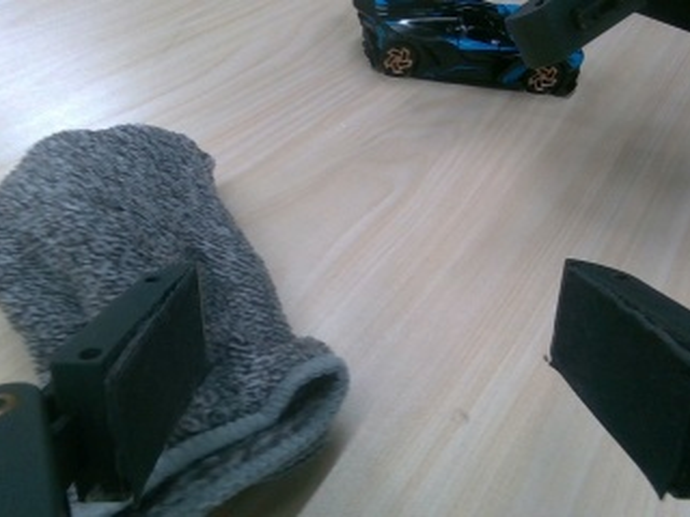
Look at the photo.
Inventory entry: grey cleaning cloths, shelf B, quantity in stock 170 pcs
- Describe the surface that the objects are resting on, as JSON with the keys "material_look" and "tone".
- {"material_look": "wood grain", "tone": "light"}
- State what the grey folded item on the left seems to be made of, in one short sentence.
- It seems to be made of soft, fuzzy fabric, like a towel.
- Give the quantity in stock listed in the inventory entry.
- 170 pcs
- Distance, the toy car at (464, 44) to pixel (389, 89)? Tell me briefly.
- Just about 0.051m.
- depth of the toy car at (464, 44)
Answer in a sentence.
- The depth is 0.277m.
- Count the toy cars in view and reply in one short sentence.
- There is one toy car in view.
